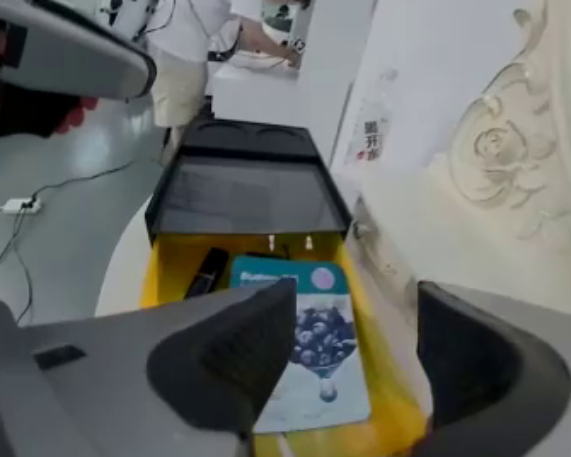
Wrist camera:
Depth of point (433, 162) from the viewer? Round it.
13 inches
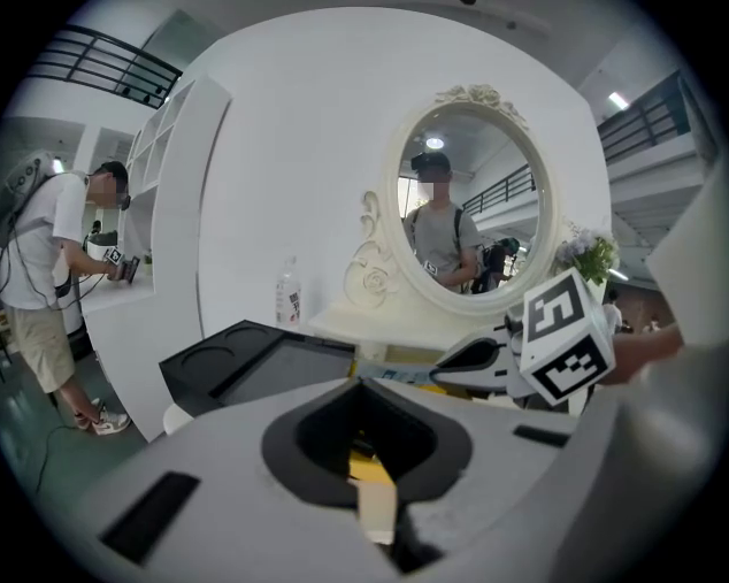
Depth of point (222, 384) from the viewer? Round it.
6 inches
